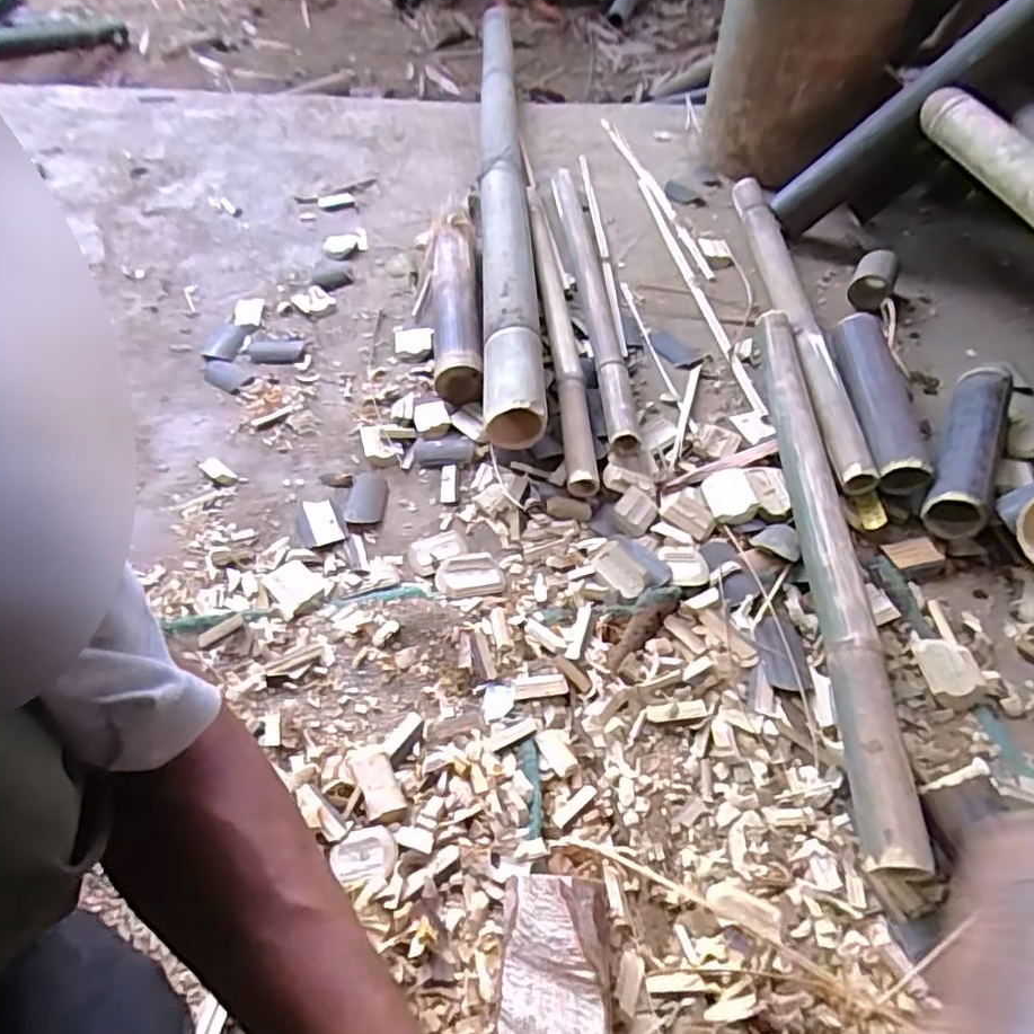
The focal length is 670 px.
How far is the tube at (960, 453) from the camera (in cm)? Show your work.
Opposite edges: (993, 366), (948, 541)
True size: about 20.2 cm
Apparent size = sqrt((993 - 948)^2 + (541 - 366)^2) = 181 px
Distance = focal length * true size / apparent size = 670 * 20.2 / 181 = 74.8 cm
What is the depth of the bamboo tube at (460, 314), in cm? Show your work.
Opposite edges: (453, 225), (458, 406)
True size: about 24.1 cm
Apparent size = sqrt((458 - 453)^2 + (406 - 225)^2) = 181 px
Distance = focal length * true size / apparent size = 670 * 24.1 / 181 = 89.2 cm
